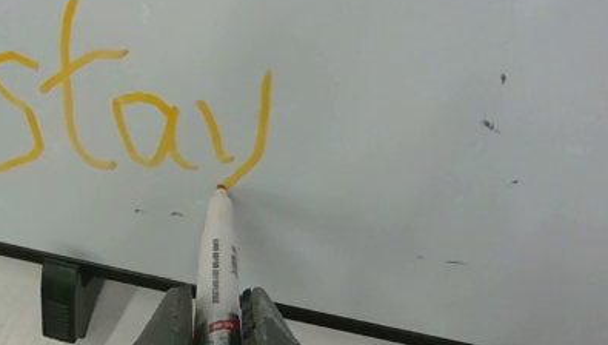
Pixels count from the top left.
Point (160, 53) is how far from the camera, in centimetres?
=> 20.7 centimetres, roughly.
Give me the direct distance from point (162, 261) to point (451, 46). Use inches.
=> Roughly 4.8 inches.
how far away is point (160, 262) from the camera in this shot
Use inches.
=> Point (160, 262) sits about 9.4 inches away.
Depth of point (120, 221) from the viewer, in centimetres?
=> 23.4 centimetres from the camera.
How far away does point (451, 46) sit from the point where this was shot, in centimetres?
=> It's about 19.8 centimetres away.
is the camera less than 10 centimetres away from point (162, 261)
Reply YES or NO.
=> NO.
